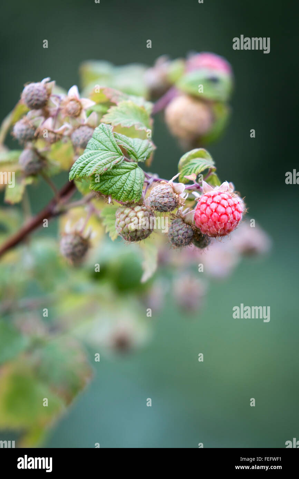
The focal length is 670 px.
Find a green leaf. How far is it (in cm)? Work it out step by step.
Pixel: (62, 367)
Endpoints: (47, 343), (78, 392)
Span in the image = √((78 − 47)² + (392 − 343)²) = 58 px
Physical span ≈ 2.5 cm
Distance = focal length × physical span / span in the image = 670 × 2.5 / 58 = 28.9 cm
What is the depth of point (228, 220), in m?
0.20
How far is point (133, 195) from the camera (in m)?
0.20
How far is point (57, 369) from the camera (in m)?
0.29
